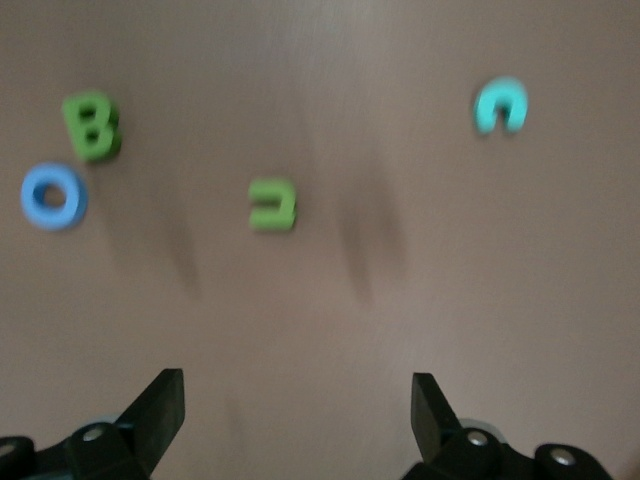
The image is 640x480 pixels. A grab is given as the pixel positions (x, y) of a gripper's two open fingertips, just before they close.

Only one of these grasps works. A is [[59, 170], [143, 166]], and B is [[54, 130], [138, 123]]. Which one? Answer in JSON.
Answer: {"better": "B", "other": "slips"}

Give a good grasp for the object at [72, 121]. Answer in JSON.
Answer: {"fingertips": [[54, 131], [138, 124]]}

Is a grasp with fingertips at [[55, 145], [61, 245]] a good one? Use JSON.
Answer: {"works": true}

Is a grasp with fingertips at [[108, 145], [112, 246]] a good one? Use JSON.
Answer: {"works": false, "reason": "misses"}

